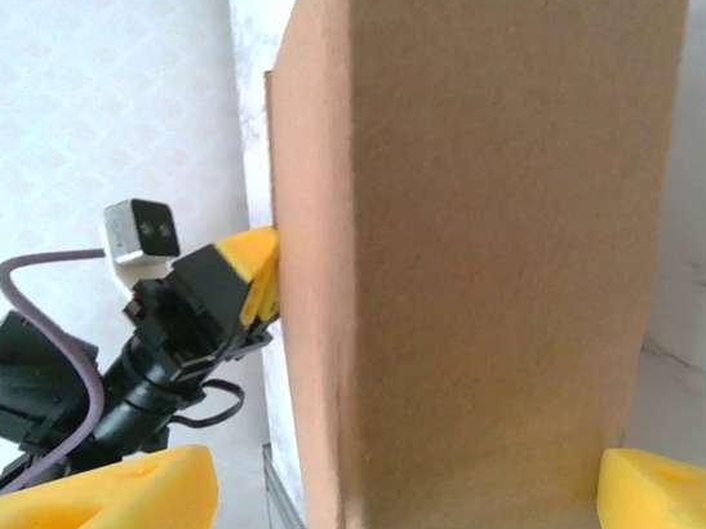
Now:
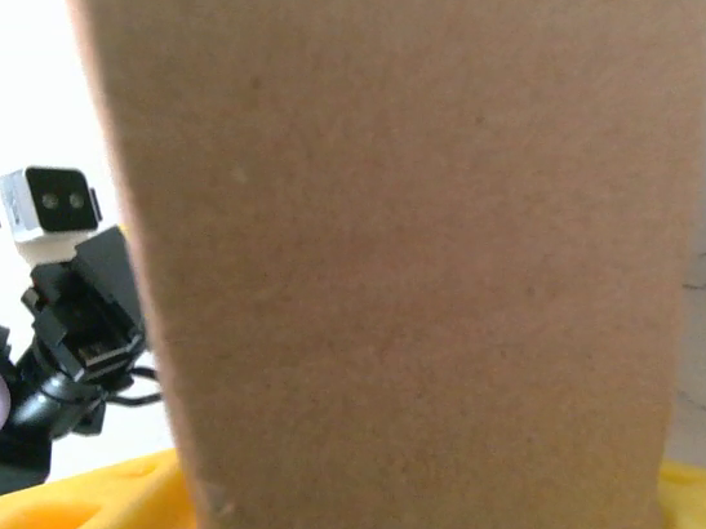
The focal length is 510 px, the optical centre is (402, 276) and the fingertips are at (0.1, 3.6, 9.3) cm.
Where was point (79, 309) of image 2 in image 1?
[173, 319]
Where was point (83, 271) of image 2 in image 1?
[177, 286]
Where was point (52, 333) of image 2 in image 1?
[153, 338]
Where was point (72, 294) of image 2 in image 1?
[168, 306]
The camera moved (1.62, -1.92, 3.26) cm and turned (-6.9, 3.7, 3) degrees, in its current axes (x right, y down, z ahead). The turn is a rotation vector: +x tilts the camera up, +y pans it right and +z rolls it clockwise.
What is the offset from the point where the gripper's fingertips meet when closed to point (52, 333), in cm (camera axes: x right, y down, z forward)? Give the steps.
Same point in image 1: (153, 338)
Lens distortion: small
With the camera's turn undone = (153, 338) rotated by (6.9, -3.7, -3) degrees = (115, 291)
Shift in x = 115 - 52 = 63 px
Pixels from centre = 115 - 402 = -287 px
Depth = (focal length * move right - pixels from centre * move ahead) / shift = (510 * 1.62 - (-287) * 3.26) / 63 = (826.2 - (-935.62)) / 63 = 1761.82 / 63 = 28.0 cm
Right of the camera: about -19.5 cm
Down from the camera: about 3.2 cm
Offset = (right, down, depth) - fingertips = (-19.5, 3.2, 28.0) - (0.1, 3.6, 9.3) = (-19.6, -0.4, 18.7) cm
Would closing now pinch that exact spot? no
